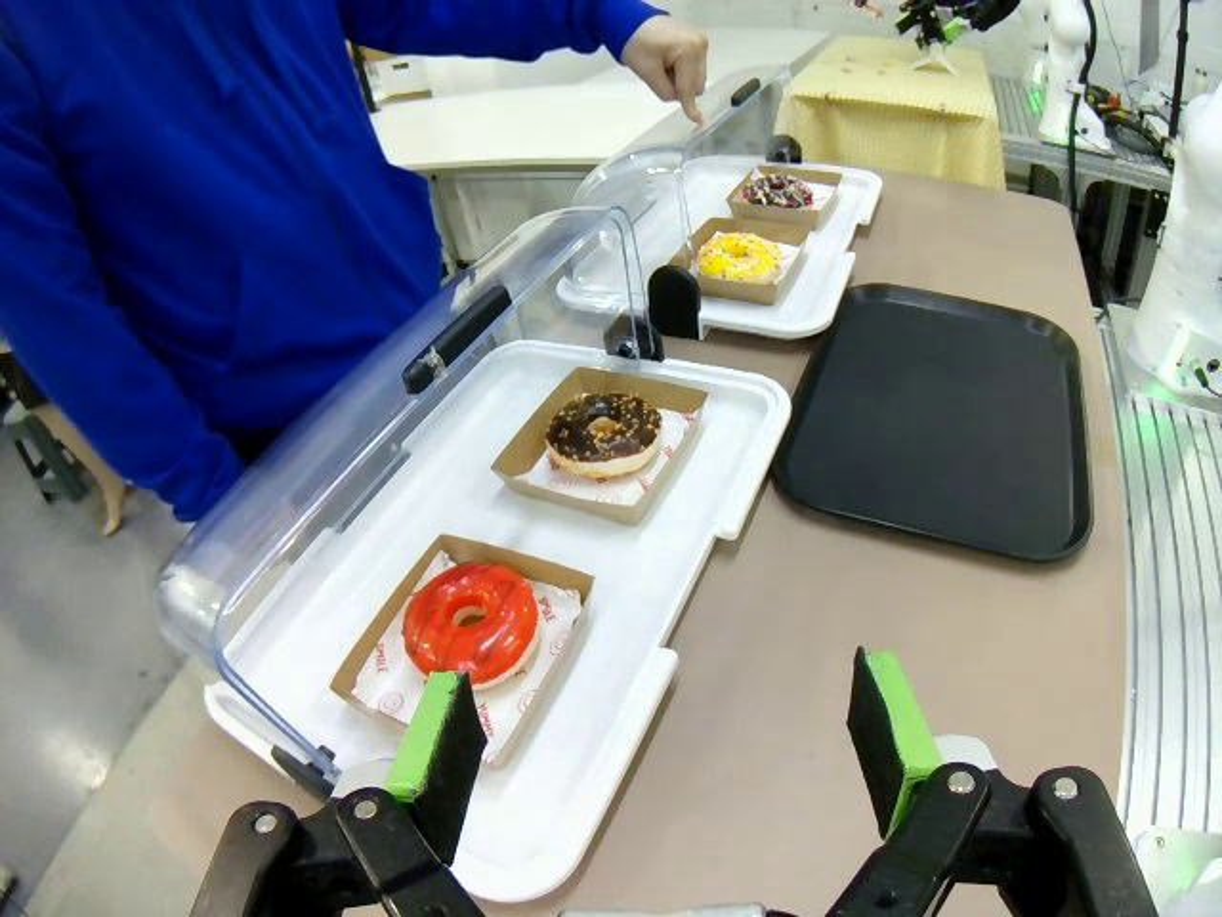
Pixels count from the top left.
(1) Does the black tray at (940, 425) come after or before the image centre in a right-to-left scan?
A. before
B. after
Solution: A
(2) Exchanging the red donut at (472, 621) with the yellow-iced donut at (732, 256), does the yellow-iced donut at (732, 256) travel toward the image's left or right side?
A. right
B. left
Solution: B
(3) In the camera image, is it false that the red donut at (472, 621) isn't on the yellow-iced donut at (732, 256)'s left?
A. yes
B. no
Solution: A
